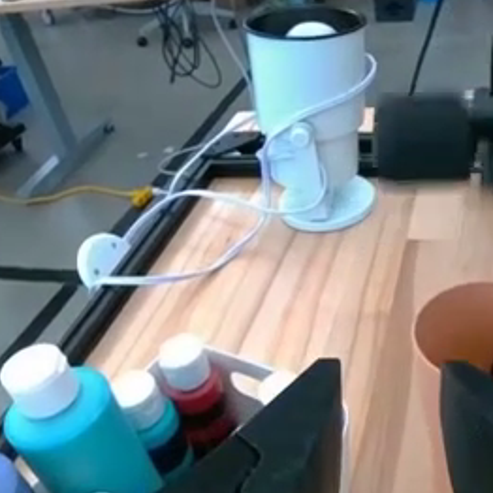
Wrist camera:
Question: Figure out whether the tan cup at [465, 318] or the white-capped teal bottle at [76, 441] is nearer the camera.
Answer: the white-capped teal bottle

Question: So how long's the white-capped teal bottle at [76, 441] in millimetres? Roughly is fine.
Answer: around 78 mm

